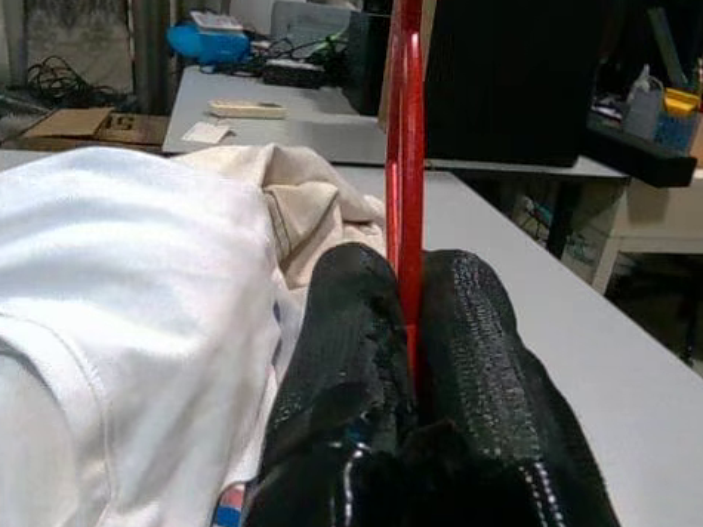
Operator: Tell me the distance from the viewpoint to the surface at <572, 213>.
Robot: About 1.026 m
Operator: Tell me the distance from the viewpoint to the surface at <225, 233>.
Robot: About 0.227 m
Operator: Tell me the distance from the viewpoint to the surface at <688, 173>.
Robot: About 0.904 m
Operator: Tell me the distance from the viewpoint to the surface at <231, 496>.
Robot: About 0.201 m
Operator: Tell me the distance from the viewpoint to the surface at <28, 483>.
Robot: About 0.169 m
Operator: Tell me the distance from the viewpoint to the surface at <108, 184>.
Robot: About 0.230 m
